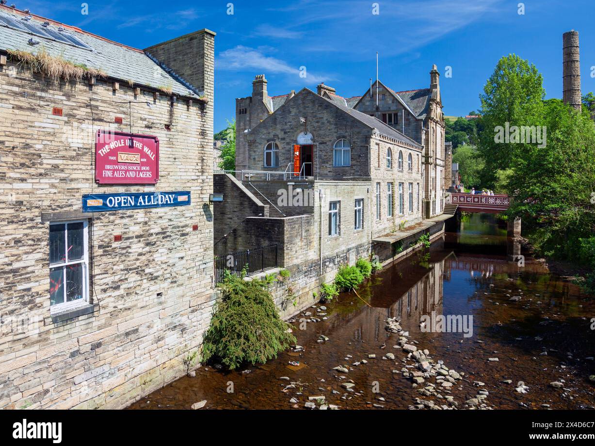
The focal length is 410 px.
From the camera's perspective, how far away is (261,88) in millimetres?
42120

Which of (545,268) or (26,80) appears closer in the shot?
(26,80)

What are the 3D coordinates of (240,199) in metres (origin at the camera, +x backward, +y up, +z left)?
(-17.77, 1.00, 2.47)

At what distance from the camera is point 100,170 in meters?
8.75

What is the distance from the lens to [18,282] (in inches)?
294

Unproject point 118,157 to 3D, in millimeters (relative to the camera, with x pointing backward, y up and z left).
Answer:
(-9109, 1450, 3976)

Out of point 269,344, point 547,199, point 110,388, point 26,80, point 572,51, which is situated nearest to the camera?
point 26,80

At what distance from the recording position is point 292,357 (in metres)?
12.5

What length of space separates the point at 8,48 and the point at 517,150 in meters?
33.1

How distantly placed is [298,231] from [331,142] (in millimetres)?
11434

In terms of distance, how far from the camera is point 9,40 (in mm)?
7891

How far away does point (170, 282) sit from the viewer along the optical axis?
1051 centimetres

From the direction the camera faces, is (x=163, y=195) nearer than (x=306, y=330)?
Yes

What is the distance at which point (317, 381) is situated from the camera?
433 inches

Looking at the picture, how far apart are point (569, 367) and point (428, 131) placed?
1089 inches

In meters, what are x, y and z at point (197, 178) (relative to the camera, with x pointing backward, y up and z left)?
(-11.20, 1.22, 2.74)

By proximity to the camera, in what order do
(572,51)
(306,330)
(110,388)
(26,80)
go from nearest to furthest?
(26,80)
(110,388)
(306,330)
(572,51)

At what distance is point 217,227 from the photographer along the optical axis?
18401 mm

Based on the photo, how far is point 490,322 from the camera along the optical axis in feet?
52.0

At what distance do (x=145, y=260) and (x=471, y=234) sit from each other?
39498 mm

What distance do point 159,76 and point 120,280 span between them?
5.76 m

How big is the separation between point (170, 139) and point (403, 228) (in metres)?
23.0

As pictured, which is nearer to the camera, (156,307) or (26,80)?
(26,80)
